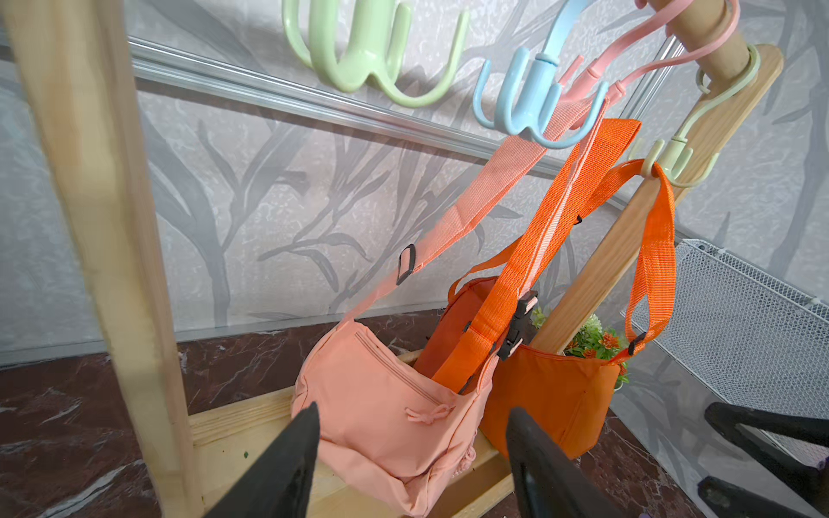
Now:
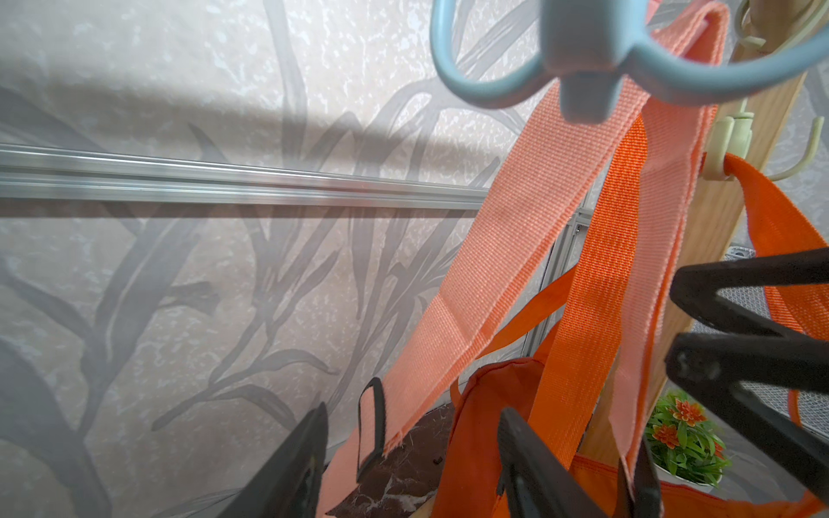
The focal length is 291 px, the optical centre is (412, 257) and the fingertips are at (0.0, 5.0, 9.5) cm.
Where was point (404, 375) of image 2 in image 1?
[428, 241]
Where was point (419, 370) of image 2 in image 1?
[437, 238]
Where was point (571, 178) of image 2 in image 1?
[524, 163]
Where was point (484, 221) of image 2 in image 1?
[485, 171]
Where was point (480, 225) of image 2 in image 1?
[483, 173]
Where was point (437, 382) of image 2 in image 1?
[444, 243]
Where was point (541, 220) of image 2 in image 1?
[508, 177]
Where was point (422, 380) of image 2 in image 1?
[437, 243]
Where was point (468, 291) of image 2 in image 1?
[469, 204]
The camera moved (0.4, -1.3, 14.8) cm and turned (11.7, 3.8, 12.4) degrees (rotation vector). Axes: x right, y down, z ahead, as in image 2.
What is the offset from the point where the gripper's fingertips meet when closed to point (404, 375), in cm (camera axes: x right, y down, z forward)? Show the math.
Match in image 1: (428, 241)
Lens distortion: small, but non-square pixels can throw off triangulation
Depth by eye ≈ 15.3 cm
Right of the camera ≈ -0.4 cm
Down from the camera ≈ 5.8 cm
Offset = (right, down, depth) - fingertips = (-0.4, 5.8, 15.3) - (0.0, 5.0, 9.5) = (-0.4, 0.8, 5.8) cm
Is that point where the fingertips would close? no
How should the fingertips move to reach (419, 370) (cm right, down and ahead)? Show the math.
Match in image 1: (437, 238)
Lens distortion: small, but non-square pixels can throw off triangulation
Depth by eye ≈ 14.5 cm
Right of the camera ≈ 0.4 cm
Down from the camera ≈ 5.3 cm
Offset = (right, down, depth) - fingertips = (0.4, 5.3, 14.5) - (0.0, 5.0, 9.5) = (0.4, 0.3, 5.0) cm
Is that point where the fingertips would close? no
